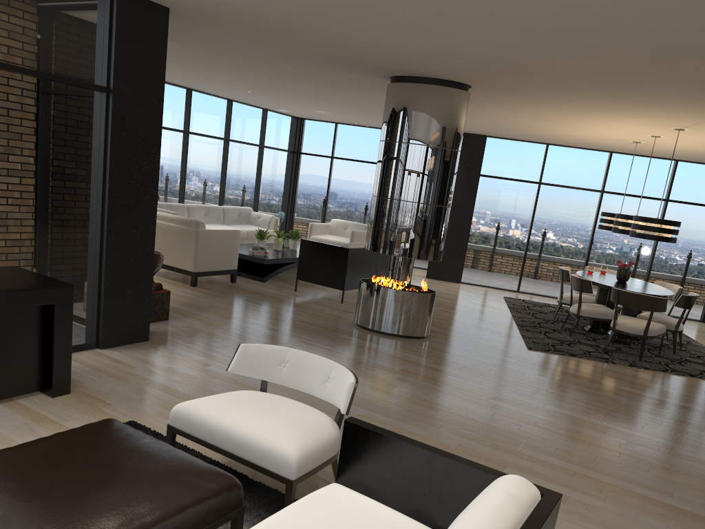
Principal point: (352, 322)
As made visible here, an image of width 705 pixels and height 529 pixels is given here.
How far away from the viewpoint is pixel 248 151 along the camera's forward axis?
38.5 ft

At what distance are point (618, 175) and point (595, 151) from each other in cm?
59

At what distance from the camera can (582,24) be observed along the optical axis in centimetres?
373

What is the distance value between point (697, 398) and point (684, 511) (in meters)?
2.87

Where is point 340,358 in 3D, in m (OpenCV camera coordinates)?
(-0.11, 0.33, 5.69)

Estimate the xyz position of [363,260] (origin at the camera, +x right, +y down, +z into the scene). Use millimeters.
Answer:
(147, -865, 8384)

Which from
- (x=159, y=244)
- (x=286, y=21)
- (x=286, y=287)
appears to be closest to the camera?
(x=286, y=21)

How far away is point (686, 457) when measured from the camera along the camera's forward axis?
4.44 metres

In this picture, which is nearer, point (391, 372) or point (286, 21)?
point (286, 21)

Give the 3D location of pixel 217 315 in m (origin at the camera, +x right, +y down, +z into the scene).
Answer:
(-1.47, -0.08, 6.62)

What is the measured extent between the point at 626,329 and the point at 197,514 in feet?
21.0

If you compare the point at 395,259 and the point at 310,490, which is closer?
the point at 310,490

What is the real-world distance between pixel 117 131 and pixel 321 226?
280 inches

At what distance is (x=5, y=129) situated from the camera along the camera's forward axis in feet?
13.3

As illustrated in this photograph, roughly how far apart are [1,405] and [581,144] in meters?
9.58

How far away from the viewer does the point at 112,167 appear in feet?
15.4

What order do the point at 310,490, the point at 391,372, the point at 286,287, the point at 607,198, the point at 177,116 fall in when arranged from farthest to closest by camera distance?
the point at 607,198 → the point at 177,116 → the point at 286,287 → the point at 391,372 → the point at 310,490

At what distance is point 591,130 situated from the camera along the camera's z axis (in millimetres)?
8421

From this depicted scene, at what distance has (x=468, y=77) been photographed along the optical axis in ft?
19.3

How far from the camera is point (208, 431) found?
2.91m

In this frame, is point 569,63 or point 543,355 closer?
point 569,63

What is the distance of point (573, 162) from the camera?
10.9 m

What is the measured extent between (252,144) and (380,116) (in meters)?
2.79
